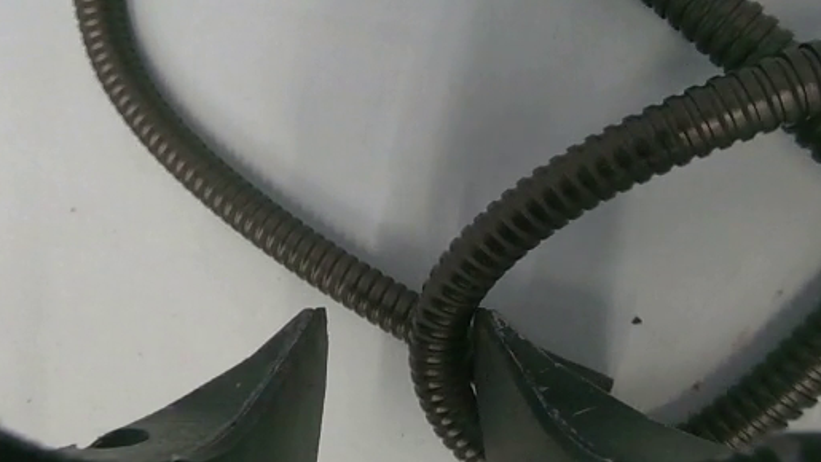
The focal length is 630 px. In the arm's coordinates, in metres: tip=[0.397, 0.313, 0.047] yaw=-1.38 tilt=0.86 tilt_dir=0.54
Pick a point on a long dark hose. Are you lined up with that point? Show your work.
Long dark hose: pixel (813, 90)
Where the gripper would land if it went straight down: (406, 319)
Error right in the picture ≈ 0.084 m
Error up in the picture ≈ 0.050 m
Picture right, in the arm's axes = (cos(yaw), sin(yaw)) = (cos(-1.38), sin(-1.38)) = (0.190, -0.982)
Picture up, in the arm's axes = (-sin(yaw), cos(yaw)) = (0.982, 0.190)
Move = error right × picture right + error up × picture up = 0.084 × (0.190, -0.982) + 0.050 × (0.982, 0.190) = (0.065, -0.073) m
Target = tip + move = (0.397, 0.313) + (0.065, -0.073) = (0.462, 0.240) m
Distance to move = √(0.065² + (-0.073)²) = 0.098 m
Lined up (within 0.02 m)? 0.098 ≥ 0.02, so no
